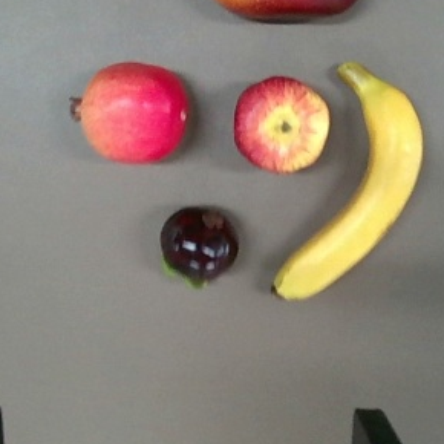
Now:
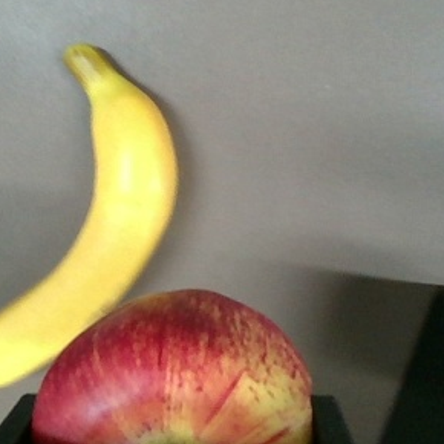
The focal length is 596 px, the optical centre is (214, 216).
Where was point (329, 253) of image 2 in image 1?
out of view
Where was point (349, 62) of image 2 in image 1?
out of view
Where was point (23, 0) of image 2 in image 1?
[305, 40]
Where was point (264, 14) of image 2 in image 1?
out of view
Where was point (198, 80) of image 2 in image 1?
[423, 77]
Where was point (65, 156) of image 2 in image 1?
[336, 138]
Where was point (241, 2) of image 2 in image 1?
out of view
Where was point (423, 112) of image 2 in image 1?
out of view
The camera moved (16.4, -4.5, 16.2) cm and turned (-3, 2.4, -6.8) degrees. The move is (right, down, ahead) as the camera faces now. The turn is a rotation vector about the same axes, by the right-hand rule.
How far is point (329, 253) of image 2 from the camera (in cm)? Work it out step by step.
Same point in image 1: out of view, so can't triangulate
Depth ≈ 31.4 cm
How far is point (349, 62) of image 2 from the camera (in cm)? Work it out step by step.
Same point in image 1: out of view, so can't triangulate
Depth ≈ 29.2 cm
